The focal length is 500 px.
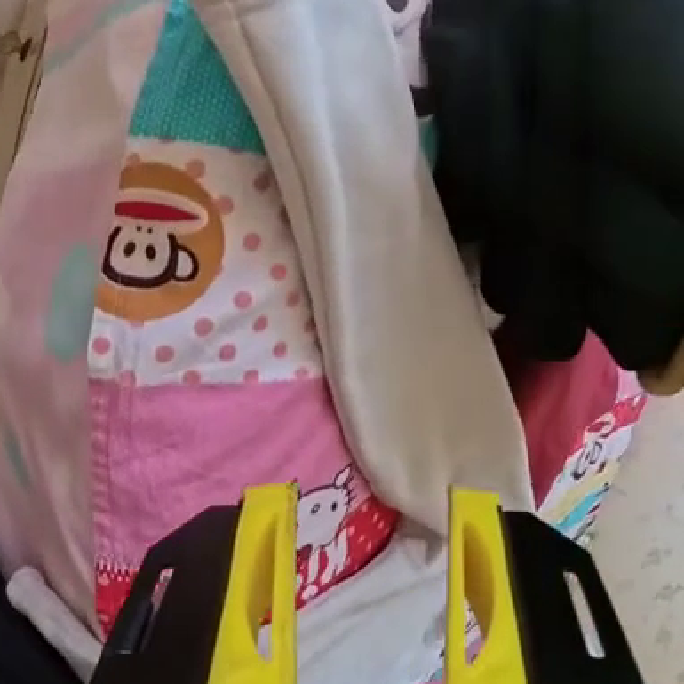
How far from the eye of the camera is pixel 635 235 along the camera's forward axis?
0.252 meters

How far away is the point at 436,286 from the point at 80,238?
7.83 inches

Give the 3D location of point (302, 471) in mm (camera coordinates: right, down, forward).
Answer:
(-27, 86, 330)

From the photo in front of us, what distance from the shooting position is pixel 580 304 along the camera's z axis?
0.306 metres

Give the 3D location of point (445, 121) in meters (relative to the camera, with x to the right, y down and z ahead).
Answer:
(0.058, -0.135, 0.293)

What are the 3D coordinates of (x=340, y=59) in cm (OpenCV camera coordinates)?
(-0.3, -13.6, 22.9)

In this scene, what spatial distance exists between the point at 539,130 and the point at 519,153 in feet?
0.060

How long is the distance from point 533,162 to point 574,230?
0.045 meters

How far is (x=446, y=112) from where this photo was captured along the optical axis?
29.0 centimetres

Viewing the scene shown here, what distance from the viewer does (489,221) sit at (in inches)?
12.44

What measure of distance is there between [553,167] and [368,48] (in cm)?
11.8

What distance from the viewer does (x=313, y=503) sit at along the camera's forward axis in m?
0.345

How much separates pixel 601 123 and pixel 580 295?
0.110 metres

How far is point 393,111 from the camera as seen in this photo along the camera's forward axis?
10.23 inches

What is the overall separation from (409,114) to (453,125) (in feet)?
0.125

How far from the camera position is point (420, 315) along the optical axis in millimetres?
314

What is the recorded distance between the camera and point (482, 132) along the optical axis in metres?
0.286

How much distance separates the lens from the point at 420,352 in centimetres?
32.5
